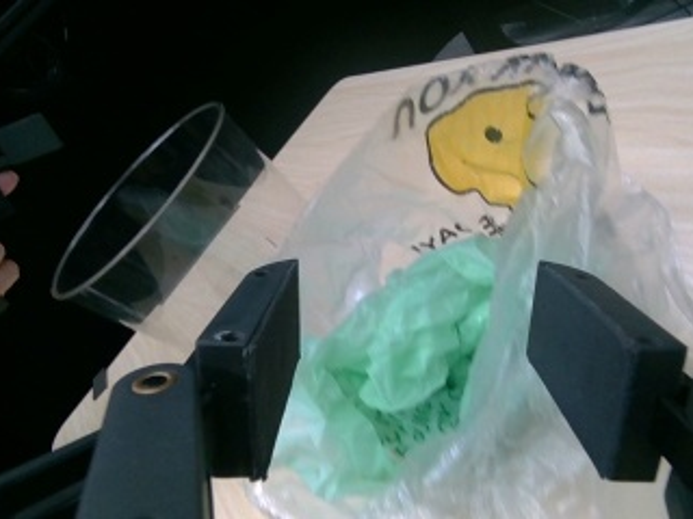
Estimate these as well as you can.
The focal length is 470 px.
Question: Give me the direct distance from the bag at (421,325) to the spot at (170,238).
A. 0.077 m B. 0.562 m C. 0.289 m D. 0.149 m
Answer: D. 0.149 m

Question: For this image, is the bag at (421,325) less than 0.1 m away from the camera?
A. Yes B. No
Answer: B. No

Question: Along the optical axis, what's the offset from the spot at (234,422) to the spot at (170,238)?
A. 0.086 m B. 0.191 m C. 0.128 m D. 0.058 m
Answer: B. 0.191 m

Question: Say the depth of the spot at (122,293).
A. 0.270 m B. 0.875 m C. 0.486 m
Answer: A. 0.270 m

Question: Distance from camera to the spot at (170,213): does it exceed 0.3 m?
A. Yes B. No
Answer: B. No

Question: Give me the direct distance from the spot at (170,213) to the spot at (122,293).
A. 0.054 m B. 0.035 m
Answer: A. 0.054 m

